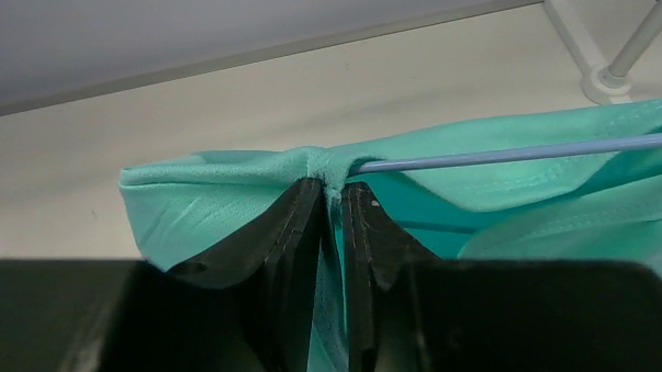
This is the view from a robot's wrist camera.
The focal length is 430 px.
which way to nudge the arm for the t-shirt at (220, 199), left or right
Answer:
Left
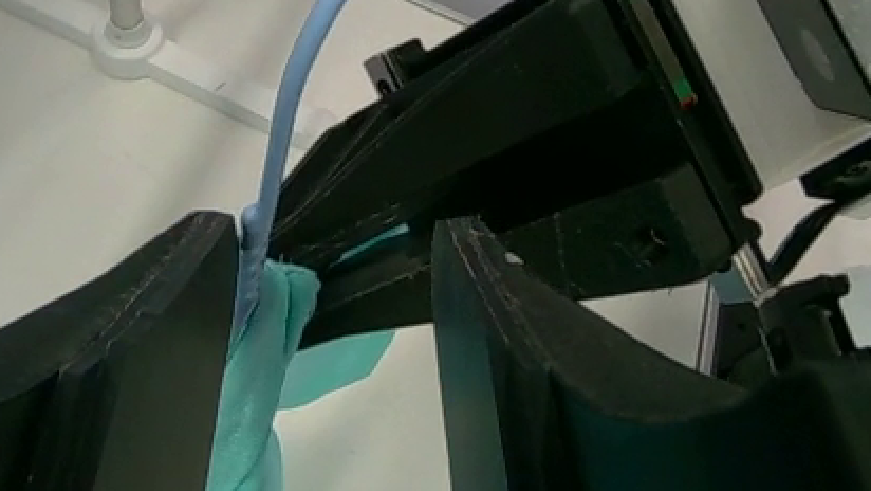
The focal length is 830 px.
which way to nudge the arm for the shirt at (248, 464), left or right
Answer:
Left
